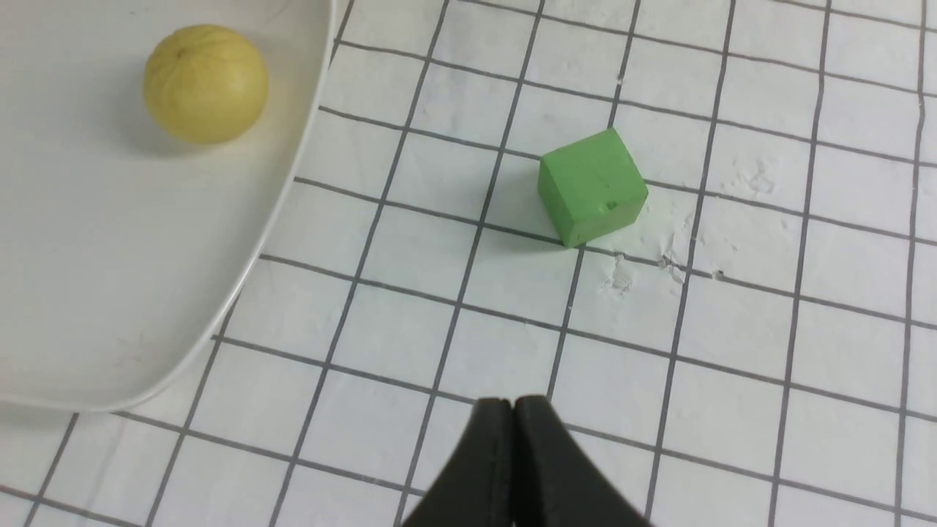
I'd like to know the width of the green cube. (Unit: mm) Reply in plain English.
Approximately 46 millimeters.
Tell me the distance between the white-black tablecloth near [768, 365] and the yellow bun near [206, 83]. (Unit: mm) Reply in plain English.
I'd say 273 millimeters.
